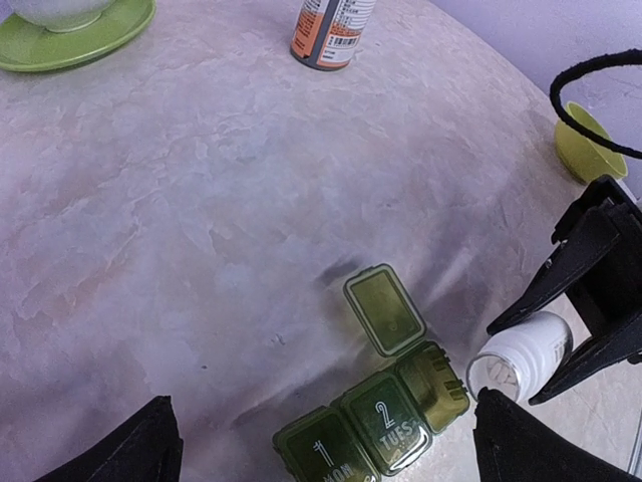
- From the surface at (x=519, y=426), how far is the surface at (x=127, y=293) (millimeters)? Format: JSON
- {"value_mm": 157}
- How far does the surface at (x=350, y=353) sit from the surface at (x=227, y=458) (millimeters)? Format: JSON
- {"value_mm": 75}
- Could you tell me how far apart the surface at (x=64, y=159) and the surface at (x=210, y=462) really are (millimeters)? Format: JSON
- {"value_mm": 177}
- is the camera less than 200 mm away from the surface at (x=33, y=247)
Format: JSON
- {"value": true}
